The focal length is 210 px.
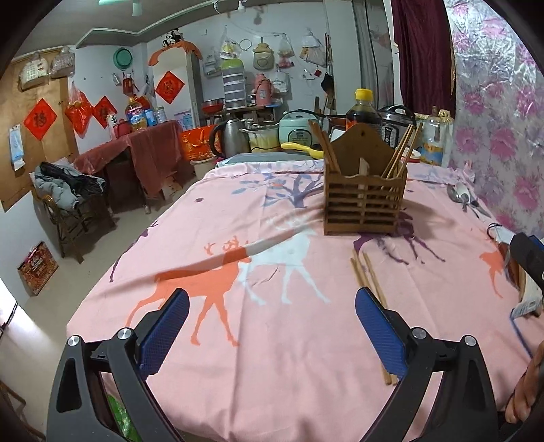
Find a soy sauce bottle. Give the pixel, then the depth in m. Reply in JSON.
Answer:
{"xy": [364, 112], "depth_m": 0.321}

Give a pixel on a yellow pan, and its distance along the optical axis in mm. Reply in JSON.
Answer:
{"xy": [307, 149], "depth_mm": 852}

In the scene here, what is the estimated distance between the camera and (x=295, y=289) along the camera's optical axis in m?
0.284

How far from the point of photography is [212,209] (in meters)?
0.493

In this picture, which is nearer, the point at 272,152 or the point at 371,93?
the point at 371,93

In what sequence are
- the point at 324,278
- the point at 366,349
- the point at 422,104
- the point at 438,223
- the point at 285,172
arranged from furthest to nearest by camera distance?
1. the point at 422,104
2. the point at 285,172
3. the point at 438,223
4. the point at 324,278
5. the point at 366,349

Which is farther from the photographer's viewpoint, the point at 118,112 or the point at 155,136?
the point at 118,112

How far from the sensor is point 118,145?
1193 millimetres

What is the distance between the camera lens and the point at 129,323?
9.13 inches

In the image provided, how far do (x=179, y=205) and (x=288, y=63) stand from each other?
235.8 cm

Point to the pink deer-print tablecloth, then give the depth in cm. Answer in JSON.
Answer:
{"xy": [272, 272], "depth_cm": 31.3}

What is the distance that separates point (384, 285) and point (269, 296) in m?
0.168

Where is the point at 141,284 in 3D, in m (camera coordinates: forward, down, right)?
(0.295, 0.090, -0.223)

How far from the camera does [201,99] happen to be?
2.146m

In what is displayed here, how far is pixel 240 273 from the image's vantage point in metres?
0.315

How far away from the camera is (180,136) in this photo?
1882 millimetres

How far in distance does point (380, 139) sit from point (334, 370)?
37.1cm

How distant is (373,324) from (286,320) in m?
0.172

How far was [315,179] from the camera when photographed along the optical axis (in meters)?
0.604

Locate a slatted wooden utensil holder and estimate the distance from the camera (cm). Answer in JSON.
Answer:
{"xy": [366, 200], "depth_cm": 33.4}

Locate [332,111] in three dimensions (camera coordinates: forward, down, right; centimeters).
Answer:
(205.8, -138.5, 68.4)
